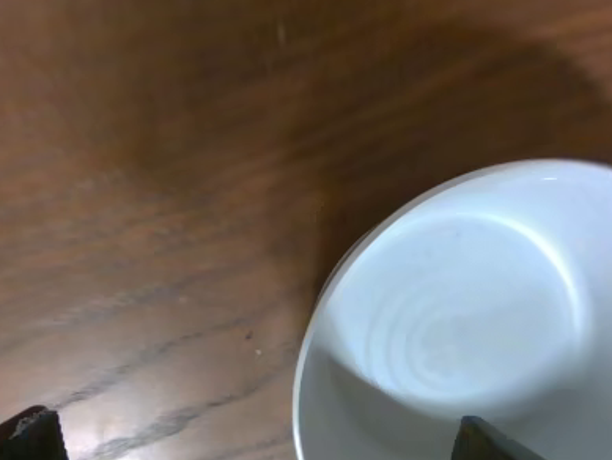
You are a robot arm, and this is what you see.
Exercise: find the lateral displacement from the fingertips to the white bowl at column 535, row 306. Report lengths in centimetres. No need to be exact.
right: 10 centimetres
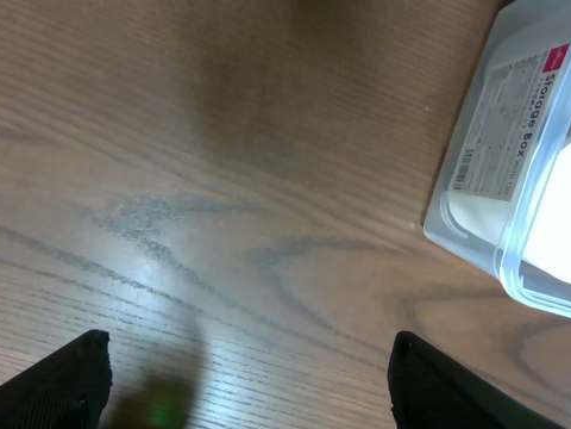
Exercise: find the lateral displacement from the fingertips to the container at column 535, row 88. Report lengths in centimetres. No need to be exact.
right: 14 centimetres
